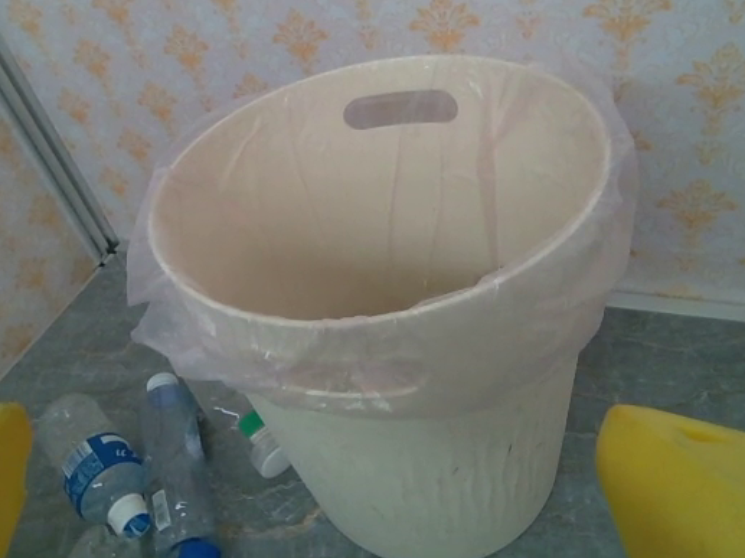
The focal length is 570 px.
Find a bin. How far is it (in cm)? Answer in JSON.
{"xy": [389, 245], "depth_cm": 51.7}
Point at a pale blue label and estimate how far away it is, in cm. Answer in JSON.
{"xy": [104, 449], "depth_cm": 50.0}
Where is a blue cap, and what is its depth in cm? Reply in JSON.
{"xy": [190, 550], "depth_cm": 42.8}
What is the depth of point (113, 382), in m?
0.645
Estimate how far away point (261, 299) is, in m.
0.447
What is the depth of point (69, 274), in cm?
87.0
